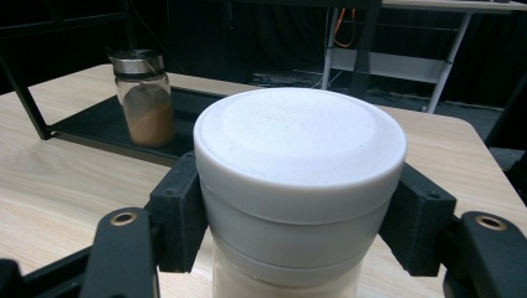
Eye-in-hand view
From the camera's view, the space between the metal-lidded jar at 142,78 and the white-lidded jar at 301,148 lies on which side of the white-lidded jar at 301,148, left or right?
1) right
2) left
2

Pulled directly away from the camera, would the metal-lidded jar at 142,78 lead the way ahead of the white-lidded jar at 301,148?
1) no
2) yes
2

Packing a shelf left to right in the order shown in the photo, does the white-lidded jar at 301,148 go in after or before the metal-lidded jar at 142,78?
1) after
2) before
1

